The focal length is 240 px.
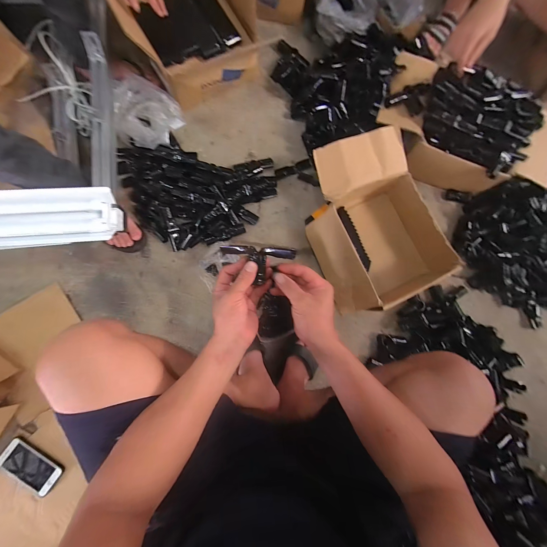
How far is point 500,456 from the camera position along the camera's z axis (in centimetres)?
73.0

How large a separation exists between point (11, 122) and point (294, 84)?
89.6cm

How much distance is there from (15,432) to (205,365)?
730 millimetres

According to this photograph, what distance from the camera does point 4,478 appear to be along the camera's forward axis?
645 mm

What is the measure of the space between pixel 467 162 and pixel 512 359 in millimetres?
631

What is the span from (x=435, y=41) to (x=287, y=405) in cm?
139.0

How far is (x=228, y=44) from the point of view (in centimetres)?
78.4

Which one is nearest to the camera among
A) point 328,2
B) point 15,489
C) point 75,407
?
point 75,407

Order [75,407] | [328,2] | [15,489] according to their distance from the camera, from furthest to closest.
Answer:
1. [328,2]
2. [15,489]
3. [75,407]

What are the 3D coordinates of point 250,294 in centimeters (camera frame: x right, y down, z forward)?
(-4.2, 3.8, 44.3)

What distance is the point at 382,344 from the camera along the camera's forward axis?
0.764m

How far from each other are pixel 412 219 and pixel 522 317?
0.544m

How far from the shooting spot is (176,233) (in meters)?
0.733

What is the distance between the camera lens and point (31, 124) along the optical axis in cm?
74.4

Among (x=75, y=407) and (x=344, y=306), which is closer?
(x=75, y=407)

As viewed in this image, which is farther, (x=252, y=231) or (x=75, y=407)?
(x=252, y=231)

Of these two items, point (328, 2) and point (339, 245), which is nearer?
point (339, 245)

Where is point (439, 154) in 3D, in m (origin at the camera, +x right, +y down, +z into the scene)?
(0.525, -0.378, 0.769)

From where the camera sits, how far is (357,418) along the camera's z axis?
366 millimetres

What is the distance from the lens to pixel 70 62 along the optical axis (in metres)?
0.771

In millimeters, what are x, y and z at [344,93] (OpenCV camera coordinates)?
(233, -592, 796)

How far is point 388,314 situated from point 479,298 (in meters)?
0.325

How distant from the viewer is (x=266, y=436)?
18.50 inches
